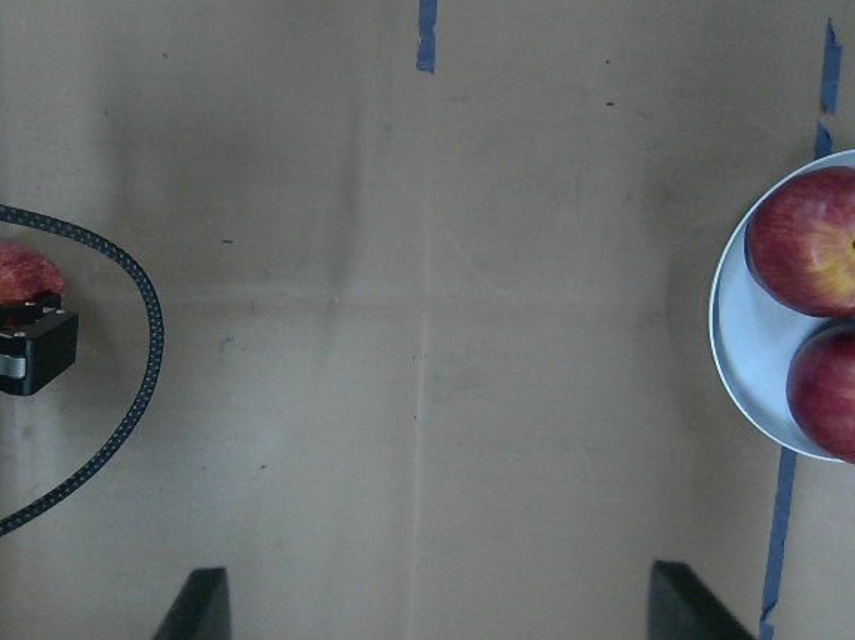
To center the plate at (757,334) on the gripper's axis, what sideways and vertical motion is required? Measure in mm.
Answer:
210 mm right and 32 mm up
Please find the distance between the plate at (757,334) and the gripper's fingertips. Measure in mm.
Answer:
335 mm
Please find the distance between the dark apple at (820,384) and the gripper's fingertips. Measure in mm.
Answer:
318 mm
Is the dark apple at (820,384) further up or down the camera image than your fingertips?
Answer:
up
